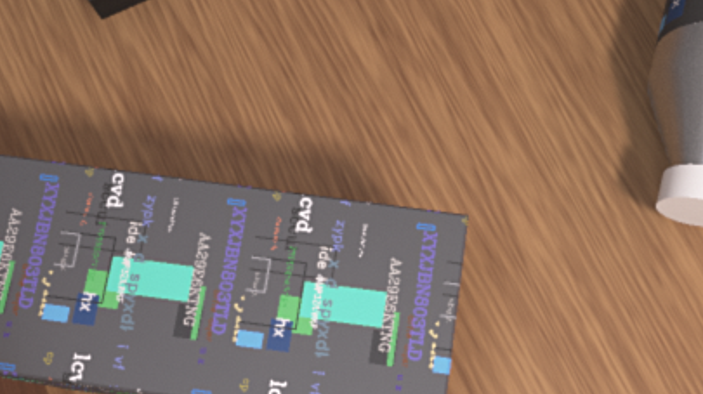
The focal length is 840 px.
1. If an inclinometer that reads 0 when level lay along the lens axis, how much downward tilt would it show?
72°.
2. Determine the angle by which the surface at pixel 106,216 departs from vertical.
90°.
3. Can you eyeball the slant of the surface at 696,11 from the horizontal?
47°.
